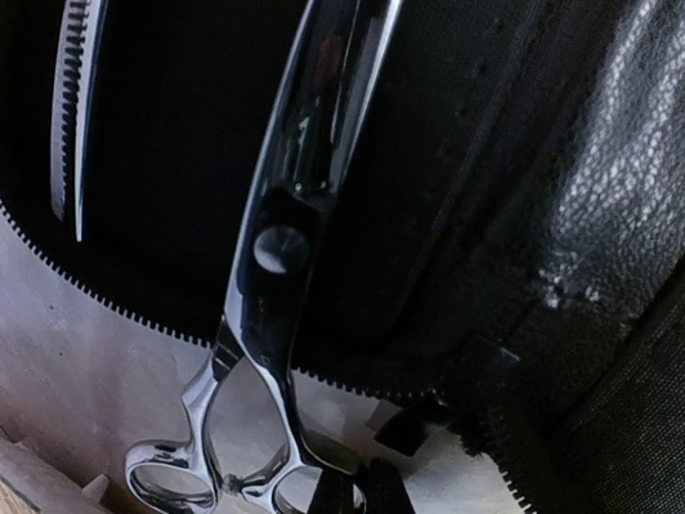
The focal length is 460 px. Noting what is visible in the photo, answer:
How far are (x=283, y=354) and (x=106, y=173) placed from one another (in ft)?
0.142

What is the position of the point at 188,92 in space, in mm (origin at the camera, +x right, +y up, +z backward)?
(-23, 24, -61)

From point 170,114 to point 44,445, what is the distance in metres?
0.190

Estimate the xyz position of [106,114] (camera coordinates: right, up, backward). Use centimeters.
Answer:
(-3.8, 2.3, -6.4)

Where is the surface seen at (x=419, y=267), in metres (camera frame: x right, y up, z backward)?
(0.011, -0.001, -0.062)

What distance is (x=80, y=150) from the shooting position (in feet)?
0.215

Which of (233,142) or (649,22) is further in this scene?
(233,142)

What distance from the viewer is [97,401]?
126 mm

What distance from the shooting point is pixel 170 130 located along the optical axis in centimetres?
6.5

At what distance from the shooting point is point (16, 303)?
0.394 feet

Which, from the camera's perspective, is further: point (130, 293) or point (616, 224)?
point (130, 293)

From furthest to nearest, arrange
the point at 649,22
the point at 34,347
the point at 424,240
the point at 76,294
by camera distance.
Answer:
the point at 34,347 → the point at 76,294 → the point at 424,240 → the point at 649,22

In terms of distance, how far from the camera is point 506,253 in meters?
0.056

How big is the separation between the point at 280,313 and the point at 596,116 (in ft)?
0.170

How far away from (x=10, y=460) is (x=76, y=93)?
131 mm

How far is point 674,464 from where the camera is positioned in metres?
0.054

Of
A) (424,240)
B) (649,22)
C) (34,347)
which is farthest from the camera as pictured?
(34,347)

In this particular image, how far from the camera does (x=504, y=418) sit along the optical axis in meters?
0.061

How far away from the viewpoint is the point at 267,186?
0.200ft

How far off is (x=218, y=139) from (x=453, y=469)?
7.9 cm

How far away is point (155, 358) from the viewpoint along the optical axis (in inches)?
4.07

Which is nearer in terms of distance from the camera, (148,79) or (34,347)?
(148,79)

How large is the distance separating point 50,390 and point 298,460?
0.356 feet
